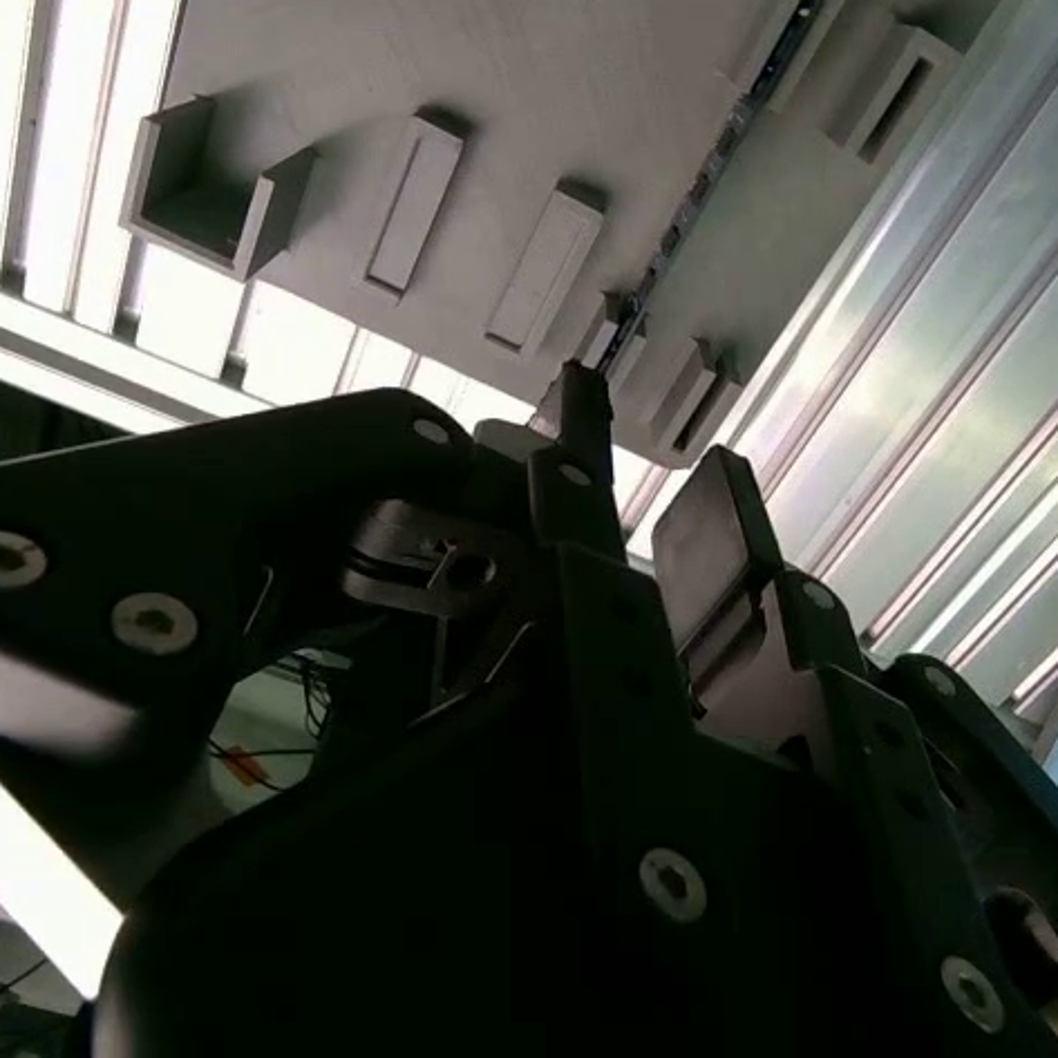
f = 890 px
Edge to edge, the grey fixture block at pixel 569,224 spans 1.9 cm.
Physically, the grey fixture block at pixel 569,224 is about 5.4 cm in length.
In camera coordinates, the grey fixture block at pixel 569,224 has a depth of 27.5 cm.
